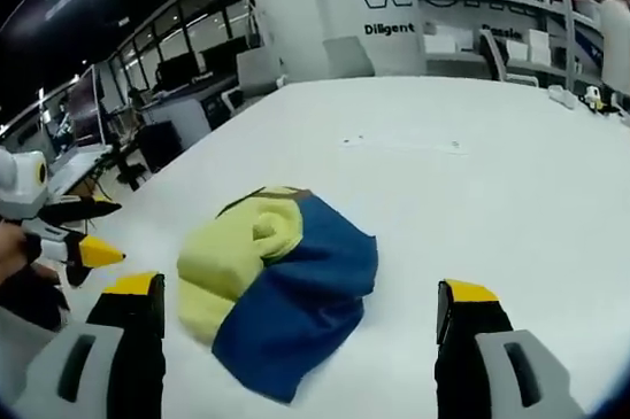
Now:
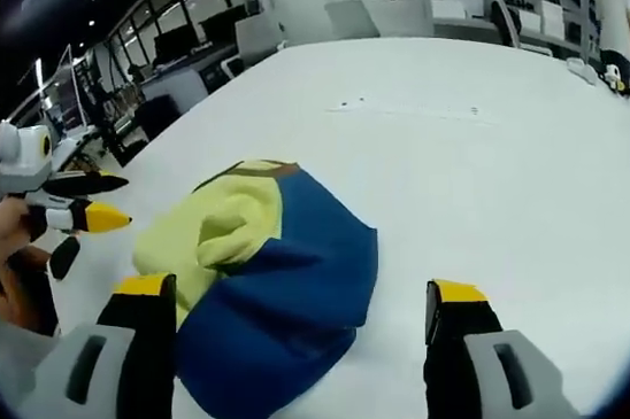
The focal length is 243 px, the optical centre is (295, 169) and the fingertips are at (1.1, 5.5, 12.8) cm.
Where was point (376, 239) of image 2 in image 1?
[375, 243]
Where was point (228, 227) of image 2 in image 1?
[265, 234]
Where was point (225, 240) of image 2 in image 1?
[270, 240]
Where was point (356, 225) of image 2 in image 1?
[359, 234]
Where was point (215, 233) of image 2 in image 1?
[260, 236]
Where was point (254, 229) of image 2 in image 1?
[284, 236]
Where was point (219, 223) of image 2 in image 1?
[260, 230]
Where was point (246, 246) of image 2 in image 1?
[285, 244]
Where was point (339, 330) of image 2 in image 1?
[353, 302]
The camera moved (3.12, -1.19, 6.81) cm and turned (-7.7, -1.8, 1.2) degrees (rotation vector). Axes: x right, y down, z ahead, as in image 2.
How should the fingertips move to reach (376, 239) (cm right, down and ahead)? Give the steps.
In image 1: (375, 243)
Lens distortion: too large to triangulate
Depth ~ 19.3 cm
Right of the camera ~ 6.9 cm
Down from the camera ~ 5.9 cm
Offset = (right, down, depth) - fingertips = (6.9, 5.9, 19.3) - (1.1, 5.5, 12.8) = (5.8, 0.4, 6.5) cm
Between the fingers? no
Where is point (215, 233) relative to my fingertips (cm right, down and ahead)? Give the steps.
In image 1: (260, 236)
Lens distortion: small
Corrected for the turn = (260, 236) rotated by (7.7, 1.8, -1.2) degrees = (270, 202)
Shift in x = 270 - 215 = 55 px
Pixels from centre = 270 - 295 = -25 px
Depth = (focal length * move right - pixels from centre * move ahead) / shift = (243 * 3.12 - (-25) * 6.81) / 55 = (758.16 - (-170.25)) / 55 = 928.41 / 55 = 16.9 cm
Right of the camera ~ -5.9 cm
Down from the camera ~ 4.7 cm
Offset = (right, down, depth) - fingertips = (-5.9, 4.7, 16.9) - (1.1, 5.5, 12.8) = (-7.0, -0.8, 4.1) cm
Between the fingers? no
